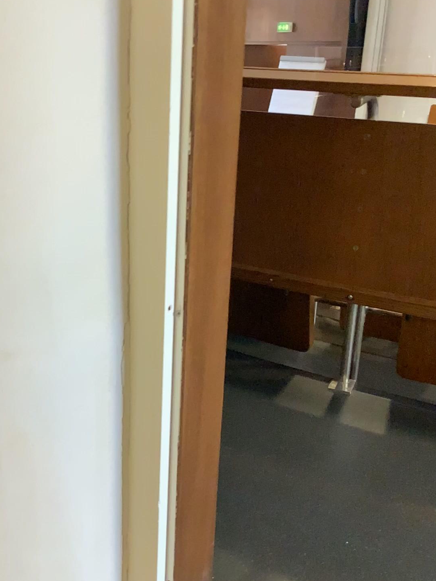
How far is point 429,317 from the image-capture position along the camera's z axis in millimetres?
1562

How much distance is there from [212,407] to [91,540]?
0.22m

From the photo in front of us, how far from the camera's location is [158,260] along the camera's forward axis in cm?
70

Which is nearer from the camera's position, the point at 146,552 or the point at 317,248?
the point at 146,552

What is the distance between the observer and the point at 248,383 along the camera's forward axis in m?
1.69

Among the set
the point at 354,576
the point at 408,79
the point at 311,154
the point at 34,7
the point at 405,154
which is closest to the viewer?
the point at 34,7

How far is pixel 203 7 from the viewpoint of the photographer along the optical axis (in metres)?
0.64

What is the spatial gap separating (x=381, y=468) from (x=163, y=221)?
0.90 meters

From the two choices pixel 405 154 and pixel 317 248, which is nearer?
pixel 405 154

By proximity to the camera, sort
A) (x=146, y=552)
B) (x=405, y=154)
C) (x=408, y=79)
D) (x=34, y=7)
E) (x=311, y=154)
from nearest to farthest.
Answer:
(x=34, y=7)
(x=146, y=552)
(x=408, y=79)
(x=405, y=154)
(x=311, y=154)

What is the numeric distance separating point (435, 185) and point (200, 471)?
896 mm

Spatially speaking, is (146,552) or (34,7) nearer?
(34,7)

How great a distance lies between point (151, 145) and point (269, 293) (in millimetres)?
1257

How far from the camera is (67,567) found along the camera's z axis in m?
0.79

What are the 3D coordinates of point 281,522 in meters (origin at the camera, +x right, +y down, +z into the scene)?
(0.12, 0.42, 1.17)

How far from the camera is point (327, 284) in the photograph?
164 centimetres

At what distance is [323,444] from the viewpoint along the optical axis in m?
1.43

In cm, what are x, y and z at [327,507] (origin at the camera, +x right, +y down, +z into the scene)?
(21, 41, 122)

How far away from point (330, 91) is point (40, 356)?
985 millimetres

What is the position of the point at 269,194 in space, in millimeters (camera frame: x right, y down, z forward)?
(132, -246, 1638)

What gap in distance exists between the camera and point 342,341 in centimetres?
182

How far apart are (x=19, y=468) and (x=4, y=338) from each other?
0.52 ft

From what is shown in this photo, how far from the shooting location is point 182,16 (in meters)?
0.62
